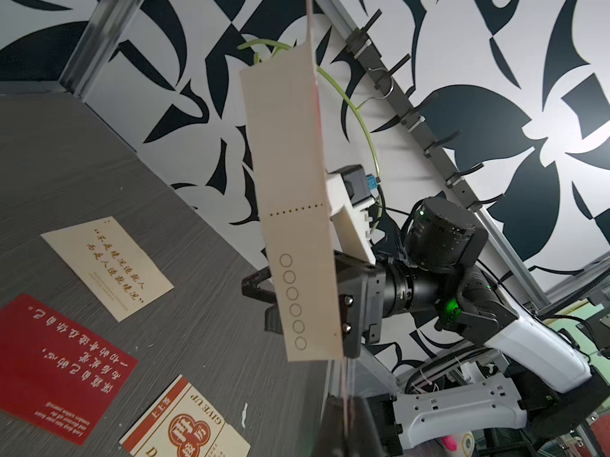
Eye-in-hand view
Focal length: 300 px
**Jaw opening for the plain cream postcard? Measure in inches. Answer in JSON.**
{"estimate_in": 3.9}

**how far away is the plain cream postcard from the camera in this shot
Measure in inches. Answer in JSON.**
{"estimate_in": 17.0}

